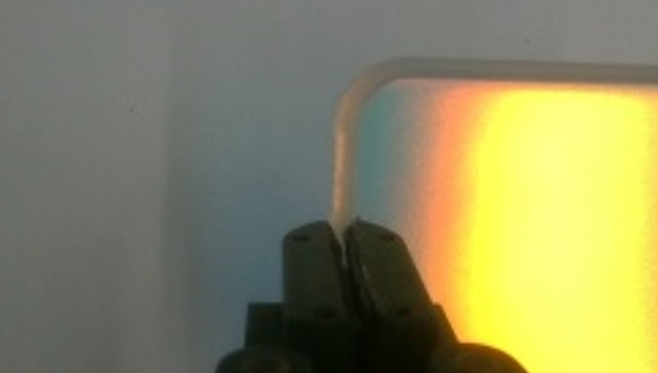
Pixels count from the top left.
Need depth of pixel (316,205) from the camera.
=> It's about 16.3 cm away.
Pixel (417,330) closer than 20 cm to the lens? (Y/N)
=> Y.
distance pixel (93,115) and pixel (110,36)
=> I get 2.0 cm.
